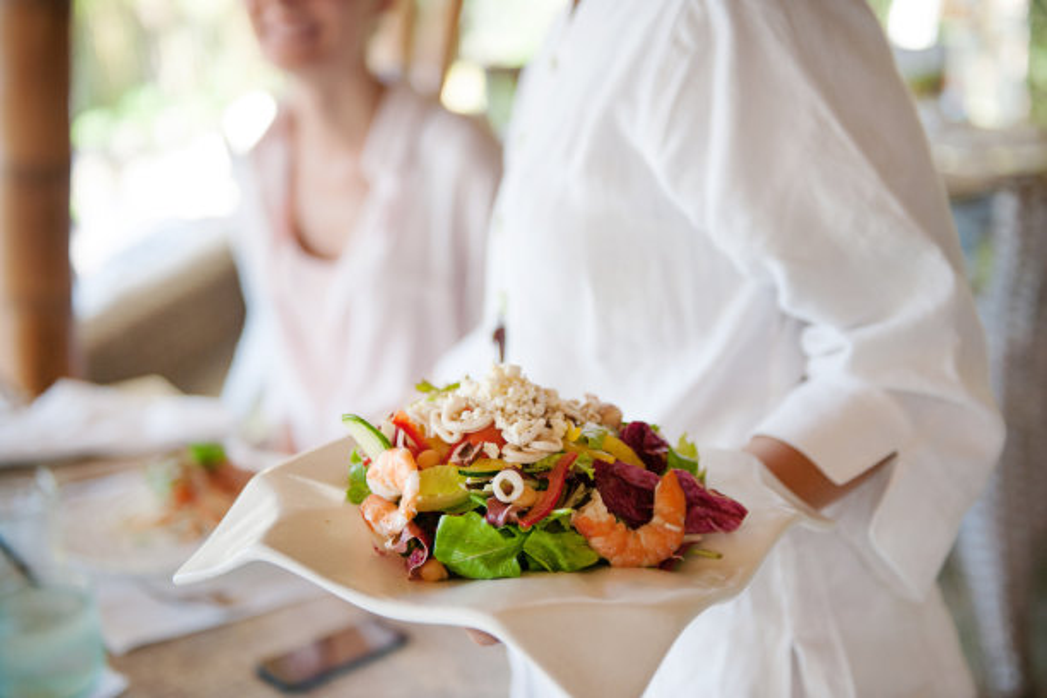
Estimate the true distance between the smartphone on table at pixel (331,656) and the pink top at pixel (372,279).
Approximately 65.3 cm
Next: the smartphone on table at pixel (331,656) or the pink top at pixel (372,279), which is closer to the camera?
The smartphone on table
Give me the depth of the shirt cuff at pixel (839,426).
Approximately 92.9 cm
How far is the cooked shrimp at pixel (640,538) from me, looking through this camera?
Approximately 77.9 cm
